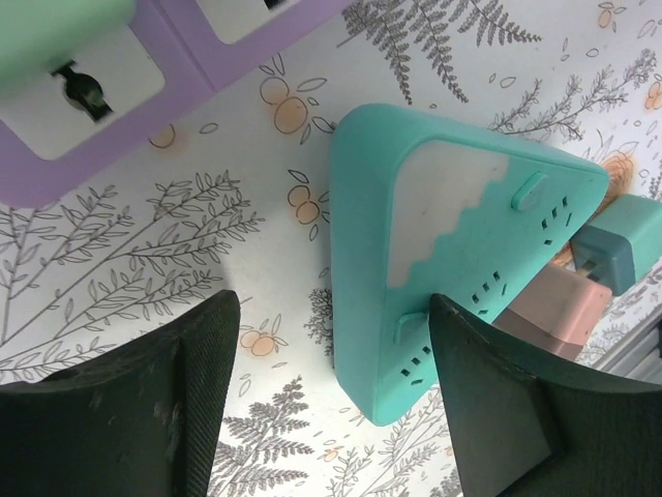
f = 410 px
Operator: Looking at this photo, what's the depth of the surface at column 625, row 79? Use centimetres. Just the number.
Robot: 20.4
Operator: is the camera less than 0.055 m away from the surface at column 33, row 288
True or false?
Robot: false
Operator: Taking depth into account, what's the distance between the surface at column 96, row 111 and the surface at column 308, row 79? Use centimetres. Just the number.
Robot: 7.1
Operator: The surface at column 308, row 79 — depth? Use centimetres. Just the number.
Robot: 13.9
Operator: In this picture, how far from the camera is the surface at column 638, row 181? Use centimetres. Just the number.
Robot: 24.3
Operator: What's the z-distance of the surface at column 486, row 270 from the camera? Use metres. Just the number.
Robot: 0.157
